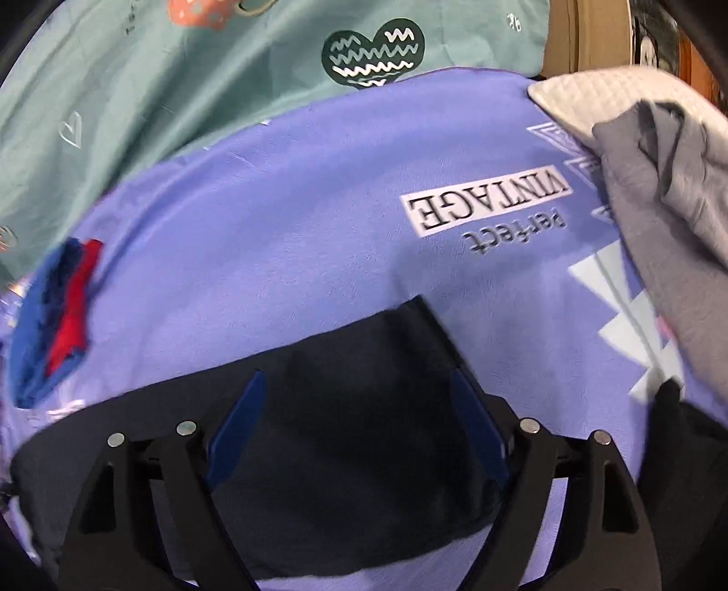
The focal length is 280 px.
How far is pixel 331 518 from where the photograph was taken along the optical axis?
94 millimetres

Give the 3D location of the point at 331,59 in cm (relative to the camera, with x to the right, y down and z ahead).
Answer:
(-3.6, -29.5, 25.1)

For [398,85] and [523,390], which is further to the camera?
[398,85]

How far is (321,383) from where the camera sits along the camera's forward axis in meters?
0.125

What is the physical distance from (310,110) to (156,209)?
161 mm

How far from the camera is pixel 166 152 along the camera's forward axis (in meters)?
0.234

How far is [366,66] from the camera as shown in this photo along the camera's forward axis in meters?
0.267

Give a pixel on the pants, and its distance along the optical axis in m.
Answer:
(346, 455), 0.108 m

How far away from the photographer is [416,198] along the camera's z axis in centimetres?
16.8

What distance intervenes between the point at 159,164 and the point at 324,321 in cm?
24.3

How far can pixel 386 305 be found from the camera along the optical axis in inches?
5.52

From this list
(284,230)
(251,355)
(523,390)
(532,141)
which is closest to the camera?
(523,390)

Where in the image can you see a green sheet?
(182, 73)

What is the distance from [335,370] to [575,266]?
160mm

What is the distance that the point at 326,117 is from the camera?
0.196 meters

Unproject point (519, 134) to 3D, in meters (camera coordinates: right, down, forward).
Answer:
(0.147, -0.150, 0.195)

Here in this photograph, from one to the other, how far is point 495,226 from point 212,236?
7.33 inches

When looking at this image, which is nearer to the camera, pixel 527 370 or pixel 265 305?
pixel 527 370

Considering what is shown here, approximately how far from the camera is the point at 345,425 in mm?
115

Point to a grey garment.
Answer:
[674, 191]
